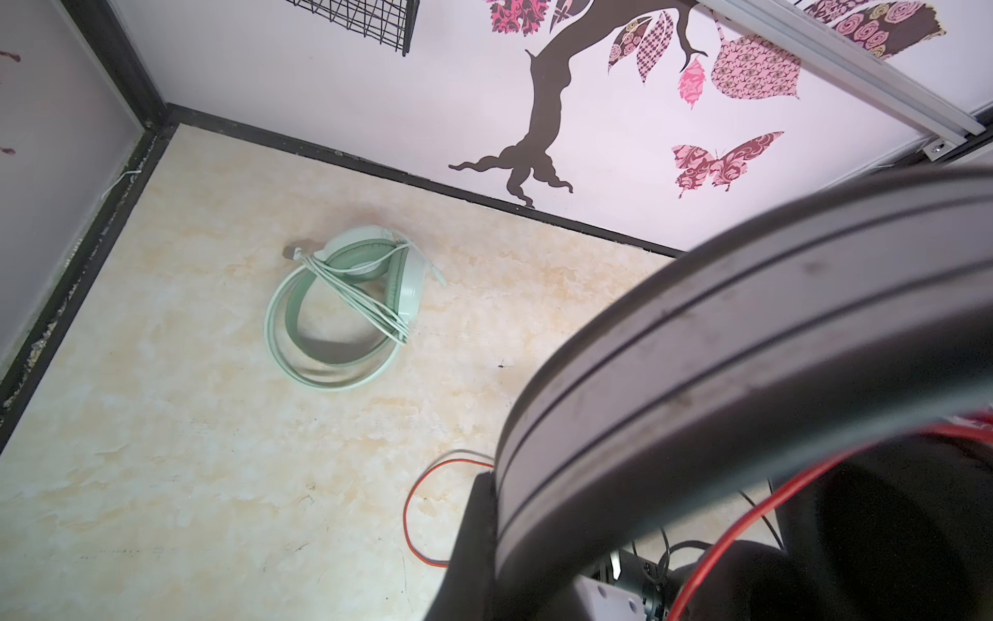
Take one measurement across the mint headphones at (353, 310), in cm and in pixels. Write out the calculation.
Physical size ≈ 17.3 cm
Opposite edges: (293, 271), (403, 344)
Size in pixels = sqrt((403 - 293)^2 + (344 - 271)^2) = 132 px
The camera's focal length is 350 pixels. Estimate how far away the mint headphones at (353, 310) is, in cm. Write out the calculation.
Depth = focal length * physical size / size in pixels = 350 * 17.3 / 132 = 45.9 cm
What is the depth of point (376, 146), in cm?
61.4
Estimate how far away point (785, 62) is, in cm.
48.6
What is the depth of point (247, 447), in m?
0.419
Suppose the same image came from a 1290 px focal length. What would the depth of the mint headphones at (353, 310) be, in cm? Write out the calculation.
Depth = focal length * physical size / size in pixels = 1290 * 17.3 / 132 = 169.1 cm
